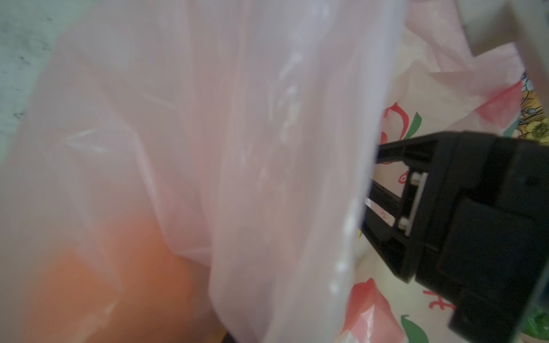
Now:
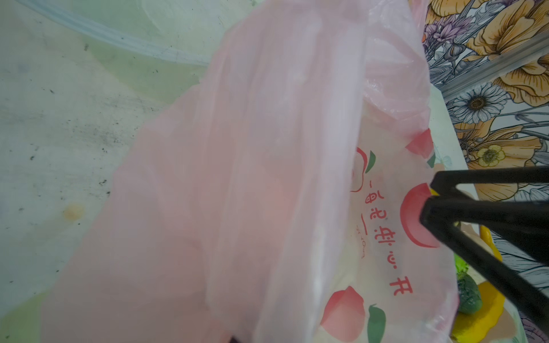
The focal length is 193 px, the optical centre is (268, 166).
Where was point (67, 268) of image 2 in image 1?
out of view
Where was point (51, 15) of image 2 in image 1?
out of view
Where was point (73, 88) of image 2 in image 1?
out of view
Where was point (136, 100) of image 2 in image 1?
out of view
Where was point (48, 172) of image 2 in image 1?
out of view
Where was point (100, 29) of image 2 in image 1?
out of view
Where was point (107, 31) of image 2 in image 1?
out of view
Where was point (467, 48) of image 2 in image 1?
out of view
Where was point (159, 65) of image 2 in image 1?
out of view
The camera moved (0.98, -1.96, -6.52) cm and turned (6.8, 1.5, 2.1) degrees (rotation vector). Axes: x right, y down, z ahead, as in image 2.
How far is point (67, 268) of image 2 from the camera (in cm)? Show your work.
Match in image 1: out of view, so can't triangulate
Depth by eye: about 12.6 cm
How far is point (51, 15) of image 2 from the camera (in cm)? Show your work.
Match in image 1: out of view, so can't triangulate
Depth by eye: about 17.2 cm
